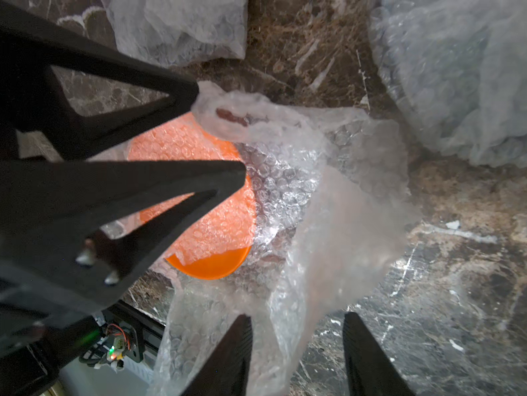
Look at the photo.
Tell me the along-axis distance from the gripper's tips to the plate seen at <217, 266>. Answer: 4.0in
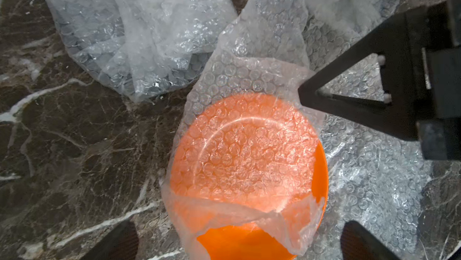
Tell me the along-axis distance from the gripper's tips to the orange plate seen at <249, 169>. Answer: 3.5in
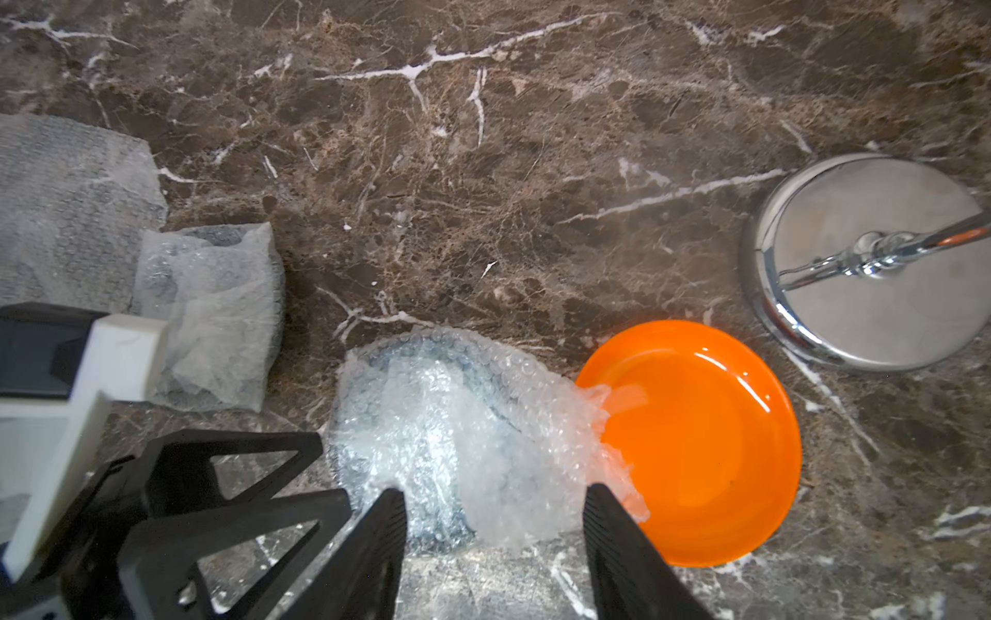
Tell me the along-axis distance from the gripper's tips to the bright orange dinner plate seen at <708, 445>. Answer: 4.8in
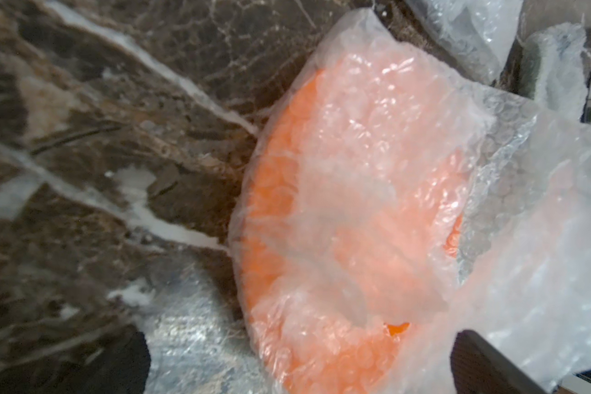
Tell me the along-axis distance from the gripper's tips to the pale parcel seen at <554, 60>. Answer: 8.3in
